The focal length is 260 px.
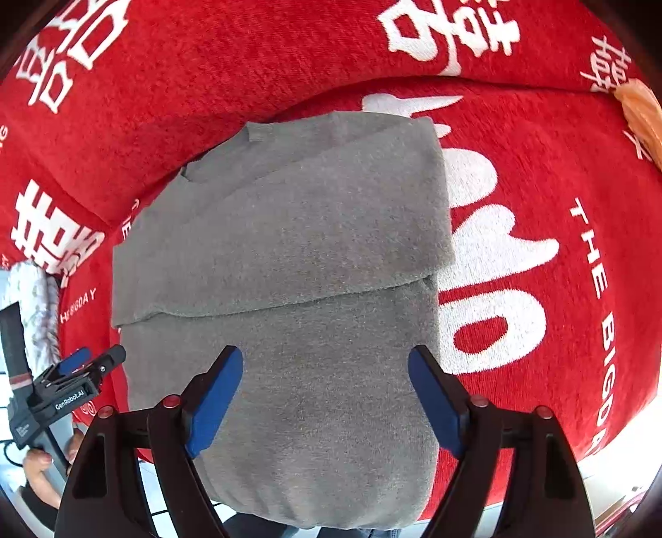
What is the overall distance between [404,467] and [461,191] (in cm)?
23.3

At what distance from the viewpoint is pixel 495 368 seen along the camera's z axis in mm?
155

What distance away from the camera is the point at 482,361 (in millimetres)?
159

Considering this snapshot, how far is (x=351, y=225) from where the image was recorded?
0.20 metres

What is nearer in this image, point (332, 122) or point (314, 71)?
point (314, 71)

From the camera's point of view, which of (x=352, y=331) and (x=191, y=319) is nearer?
(x=352, y=331)

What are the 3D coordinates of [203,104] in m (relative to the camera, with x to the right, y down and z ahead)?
(-0.133, -0.193, 0.204)

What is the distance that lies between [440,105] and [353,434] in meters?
0.33

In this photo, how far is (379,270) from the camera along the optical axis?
0.18 metres

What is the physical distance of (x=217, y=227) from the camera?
0.24 metres

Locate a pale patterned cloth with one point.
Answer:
(33,306)

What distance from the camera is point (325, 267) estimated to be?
7.75 inches

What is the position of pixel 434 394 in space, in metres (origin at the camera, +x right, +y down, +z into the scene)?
(0.042, 0.043, 0.084)

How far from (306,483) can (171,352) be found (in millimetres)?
202

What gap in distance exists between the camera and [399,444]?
16.1 centimetres

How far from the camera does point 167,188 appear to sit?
314 millimetres

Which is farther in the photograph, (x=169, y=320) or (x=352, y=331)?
(x=169, y=320)

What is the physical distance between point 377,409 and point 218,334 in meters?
0.16
